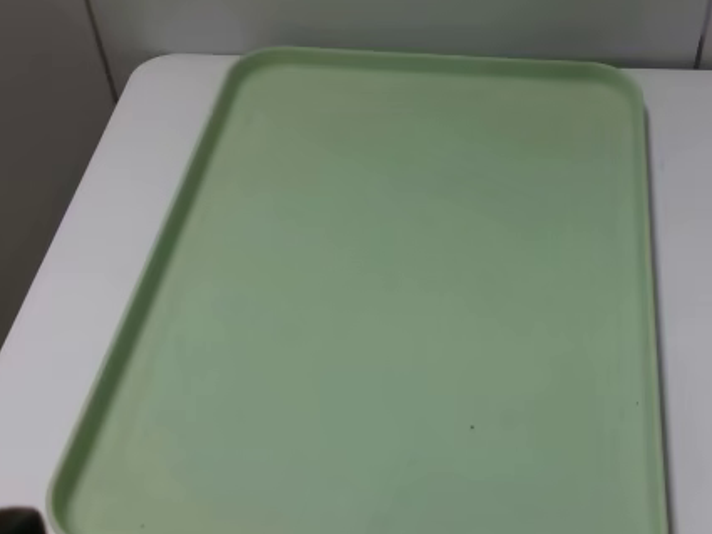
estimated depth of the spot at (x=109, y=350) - 0.514 m.
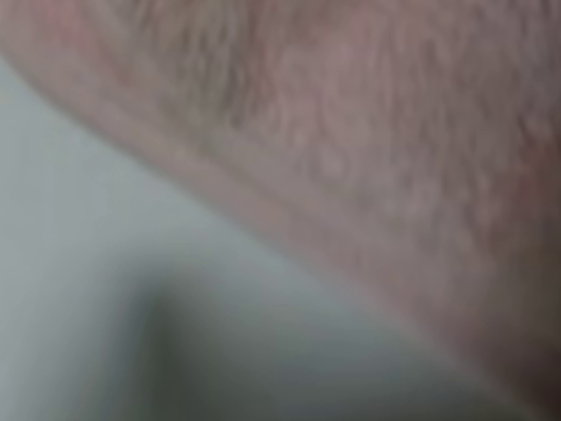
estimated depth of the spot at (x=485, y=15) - 0.138 m.
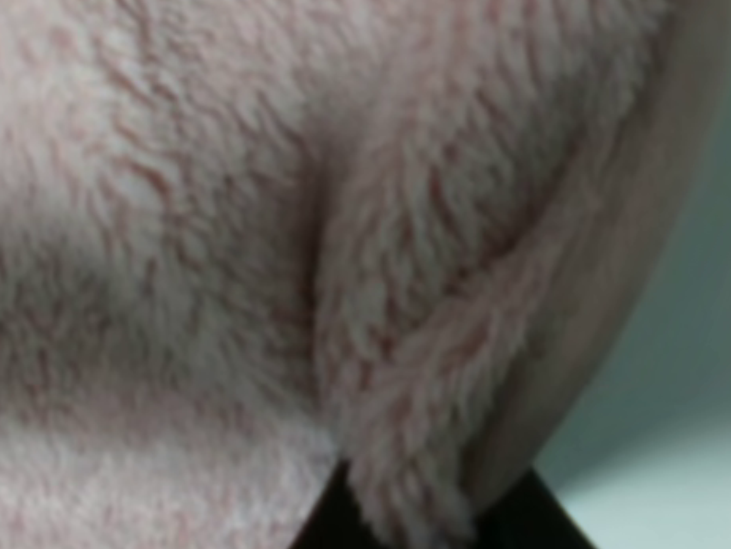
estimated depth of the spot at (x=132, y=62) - 0.101 m.
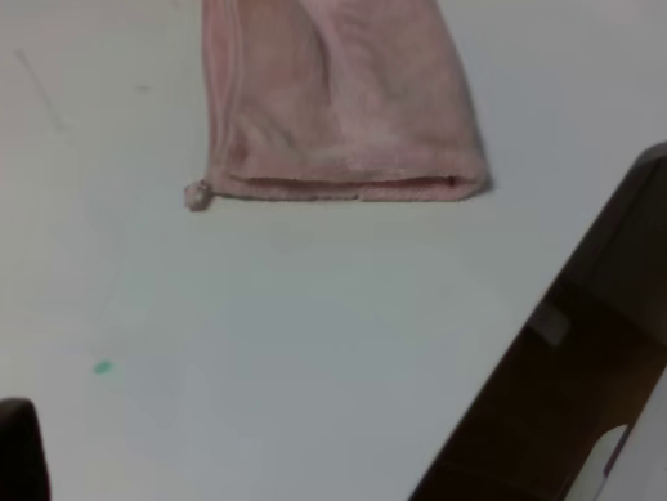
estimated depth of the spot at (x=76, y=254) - 0.450 m.
